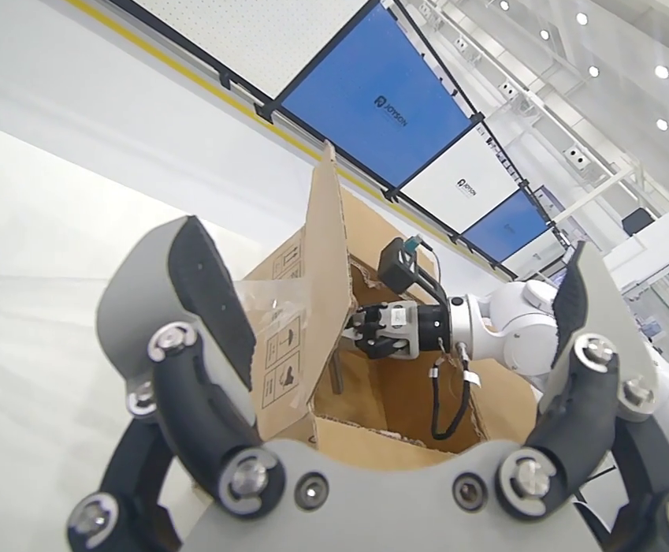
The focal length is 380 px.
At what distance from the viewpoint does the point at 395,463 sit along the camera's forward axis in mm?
347

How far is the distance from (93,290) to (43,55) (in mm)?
1516

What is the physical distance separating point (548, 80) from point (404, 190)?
22.143ft

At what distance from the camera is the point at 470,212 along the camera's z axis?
4.052 metres

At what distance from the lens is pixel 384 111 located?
273.0cm

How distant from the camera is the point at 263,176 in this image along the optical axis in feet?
6.748

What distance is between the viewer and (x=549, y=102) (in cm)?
746.1

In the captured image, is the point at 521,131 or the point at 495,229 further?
the point at 521,131

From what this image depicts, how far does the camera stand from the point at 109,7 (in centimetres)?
183.2

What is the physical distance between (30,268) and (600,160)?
9.279m

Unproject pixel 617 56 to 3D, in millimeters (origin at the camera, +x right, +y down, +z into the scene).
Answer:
(5739, -4460, 6335)

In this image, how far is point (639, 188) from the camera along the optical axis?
6823 millimetres

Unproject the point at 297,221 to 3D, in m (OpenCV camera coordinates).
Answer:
(-0.198, -0.298, 2.065)

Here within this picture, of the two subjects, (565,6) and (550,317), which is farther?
(565,6)

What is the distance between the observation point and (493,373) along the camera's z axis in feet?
1.922

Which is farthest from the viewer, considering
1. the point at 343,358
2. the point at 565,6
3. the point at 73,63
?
the point at 565,6

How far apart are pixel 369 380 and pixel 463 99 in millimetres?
2863
